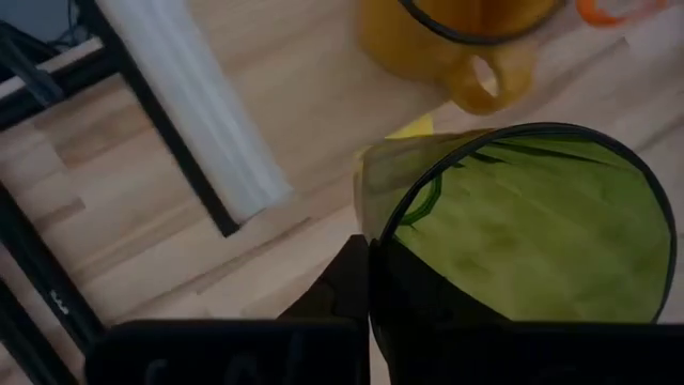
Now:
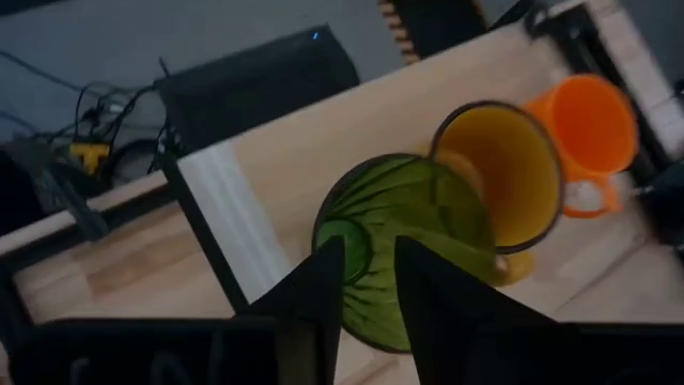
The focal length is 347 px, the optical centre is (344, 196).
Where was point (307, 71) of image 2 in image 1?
out of view
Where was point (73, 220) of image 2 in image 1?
[22, 83]
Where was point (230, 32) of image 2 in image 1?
out of view
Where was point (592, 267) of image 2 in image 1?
[629, 132]
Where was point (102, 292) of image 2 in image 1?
[73, 162]
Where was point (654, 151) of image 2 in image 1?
out of view
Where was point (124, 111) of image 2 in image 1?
hidden
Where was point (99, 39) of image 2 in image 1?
out of view
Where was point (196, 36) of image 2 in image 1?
out of view
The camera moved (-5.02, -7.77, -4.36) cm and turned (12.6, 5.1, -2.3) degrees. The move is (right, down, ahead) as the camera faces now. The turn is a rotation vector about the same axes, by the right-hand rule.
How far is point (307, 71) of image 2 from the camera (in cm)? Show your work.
Same point in image 1: out of view, so can't triangulate
Estimated depth ≈ 86.3 cm
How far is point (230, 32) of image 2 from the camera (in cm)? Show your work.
Same point in image 1: out of view, so can't triangulate
Estimated depth ≈ 129.6 cm
